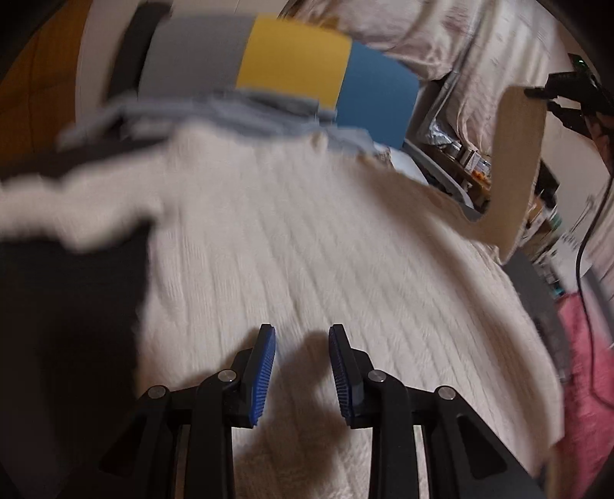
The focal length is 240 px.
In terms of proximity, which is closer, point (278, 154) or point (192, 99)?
point (278, 154)

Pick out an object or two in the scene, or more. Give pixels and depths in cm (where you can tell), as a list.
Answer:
- dark table (69, 307)
- white knitted sweater (307, 261): 16.5 cm

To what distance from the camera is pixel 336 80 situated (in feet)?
2.212

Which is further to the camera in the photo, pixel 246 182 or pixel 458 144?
pixel 458 144

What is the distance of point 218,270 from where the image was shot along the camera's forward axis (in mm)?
139

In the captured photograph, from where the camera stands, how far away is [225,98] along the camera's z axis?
59.3 centimetres

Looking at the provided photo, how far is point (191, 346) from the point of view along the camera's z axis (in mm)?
105

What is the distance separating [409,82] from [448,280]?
1.059 m

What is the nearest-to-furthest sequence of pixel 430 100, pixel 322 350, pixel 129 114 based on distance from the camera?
pixel 322 350, pixel 129 114, pixel 430 100

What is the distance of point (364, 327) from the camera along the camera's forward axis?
5.56 inches

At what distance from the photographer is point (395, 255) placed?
0.663 feet

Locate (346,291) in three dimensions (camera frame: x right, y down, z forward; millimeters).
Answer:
(30, 17, 157)

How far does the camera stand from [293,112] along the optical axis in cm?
63.8

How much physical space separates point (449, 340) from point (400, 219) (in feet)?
0.484

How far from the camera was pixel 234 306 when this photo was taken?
0.416 feet

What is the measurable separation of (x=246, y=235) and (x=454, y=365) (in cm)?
18.4

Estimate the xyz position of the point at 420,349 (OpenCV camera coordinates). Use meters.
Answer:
(0.081, 0.056, 0.140)

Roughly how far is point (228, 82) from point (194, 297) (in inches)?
32.74
